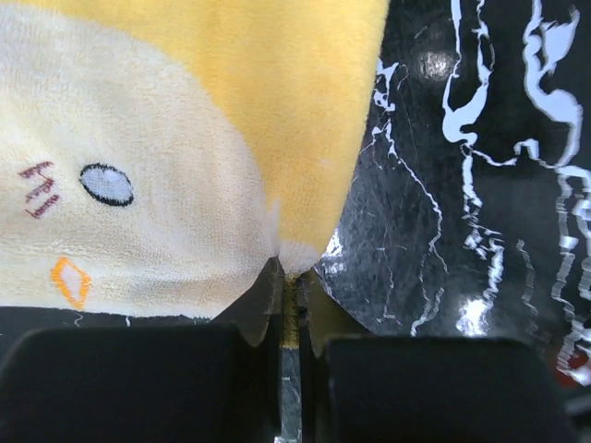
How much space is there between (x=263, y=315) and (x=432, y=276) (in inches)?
4.78

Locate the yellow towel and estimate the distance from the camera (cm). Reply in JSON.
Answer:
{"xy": [186, 120], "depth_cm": 13.2}

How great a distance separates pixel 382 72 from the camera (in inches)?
5.76

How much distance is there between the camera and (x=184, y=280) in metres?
0.155

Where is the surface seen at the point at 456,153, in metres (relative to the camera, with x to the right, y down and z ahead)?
(0.072, -0.032, 0.162)

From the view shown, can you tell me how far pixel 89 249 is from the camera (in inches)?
5.77

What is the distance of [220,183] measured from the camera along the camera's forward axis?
0.464 ft

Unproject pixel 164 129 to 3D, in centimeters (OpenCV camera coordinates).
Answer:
(-4.9, -3.5, 13.3)

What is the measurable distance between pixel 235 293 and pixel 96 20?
0.113m

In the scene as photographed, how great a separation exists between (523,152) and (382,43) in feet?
0.274

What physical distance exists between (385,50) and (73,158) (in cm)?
12.8

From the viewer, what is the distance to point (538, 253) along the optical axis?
18.5 cm

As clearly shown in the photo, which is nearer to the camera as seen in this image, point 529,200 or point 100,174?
point 100,174

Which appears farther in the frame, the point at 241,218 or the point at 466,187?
the point at 466,187

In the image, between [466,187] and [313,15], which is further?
[466,187]

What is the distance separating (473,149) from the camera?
0.162 meters

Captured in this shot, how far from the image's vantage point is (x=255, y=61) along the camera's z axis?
5.02 inches

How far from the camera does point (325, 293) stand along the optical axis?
0.360 feet
